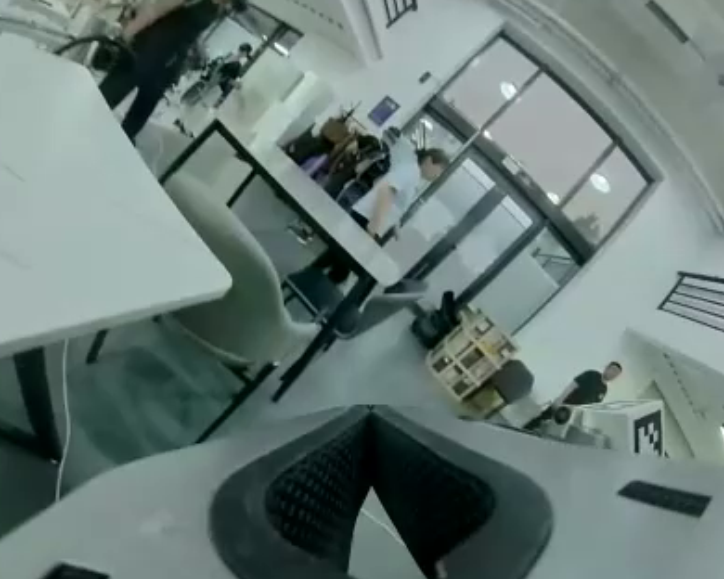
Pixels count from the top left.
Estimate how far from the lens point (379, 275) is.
That's 110.6 cm.
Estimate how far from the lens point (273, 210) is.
That's 311.1 cm.
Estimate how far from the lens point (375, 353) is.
That's 238.9 cm.
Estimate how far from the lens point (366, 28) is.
That's 289.6 cm.
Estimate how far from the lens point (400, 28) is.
That's 335.0 cm.
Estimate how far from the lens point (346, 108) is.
That's 371.1 cm.
